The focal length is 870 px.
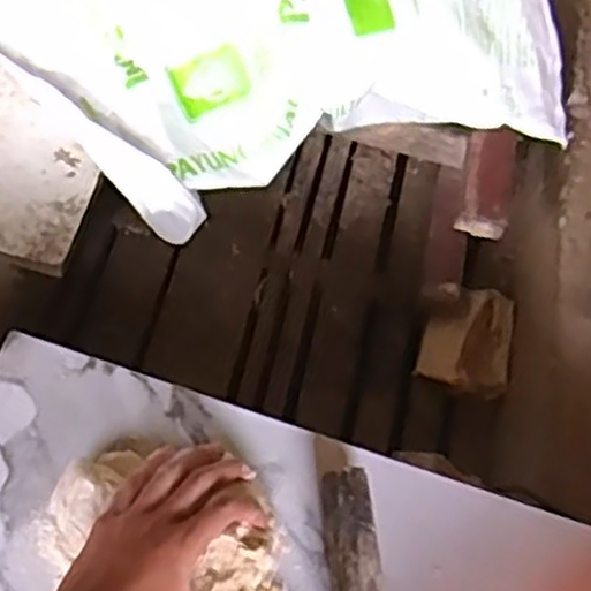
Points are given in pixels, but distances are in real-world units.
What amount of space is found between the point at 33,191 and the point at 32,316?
0.581ft

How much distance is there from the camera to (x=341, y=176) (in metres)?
1.268

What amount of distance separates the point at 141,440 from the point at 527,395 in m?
0.548

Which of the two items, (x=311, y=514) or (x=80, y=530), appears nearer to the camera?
(x=80, y=530)

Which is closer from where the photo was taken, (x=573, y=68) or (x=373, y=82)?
(x=373, y=82)

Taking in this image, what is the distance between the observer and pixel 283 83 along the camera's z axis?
94.8cm

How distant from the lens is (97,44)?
97.6cm

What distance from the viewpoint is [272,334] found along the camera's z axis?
3.726 feet

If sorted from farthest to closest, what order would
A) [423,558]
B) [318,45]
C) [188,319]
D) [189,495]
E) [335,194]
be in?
[335,194]
[188,319]
[318,45]
[423,558]
[189,495]

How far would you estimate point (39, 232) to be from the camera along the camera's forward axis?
37.46 inches

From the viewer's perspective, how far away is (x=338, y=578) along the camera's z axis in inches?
24.23

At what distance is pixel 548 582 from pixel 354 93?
550 millimetres

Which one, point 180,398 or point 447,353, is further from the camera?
point 447,353

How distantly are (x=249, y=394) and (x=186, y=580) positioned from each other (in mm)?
535

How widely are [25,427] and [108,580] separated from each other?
6.45 inches

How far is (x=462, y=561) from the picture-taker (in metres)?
0.658

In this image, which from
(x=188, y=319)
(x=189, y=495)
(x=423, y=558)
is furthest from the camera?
(x=188, y=319)

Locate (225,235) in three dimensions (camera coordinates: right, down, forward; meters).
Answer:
(-0.097, -0.082, 1.186)

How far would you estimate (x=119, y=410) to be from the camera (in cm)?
66.9

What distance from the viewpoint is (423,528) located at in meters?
0.659

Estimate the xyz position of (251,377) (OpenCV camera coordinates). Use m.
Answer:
(-0.056, 0.103, 1.097)

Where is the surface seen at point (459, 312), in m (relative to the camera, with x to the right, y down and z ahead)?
(0.211, 0.022, 1.145)

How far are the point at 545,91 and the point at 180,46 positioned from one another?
1.479 ft
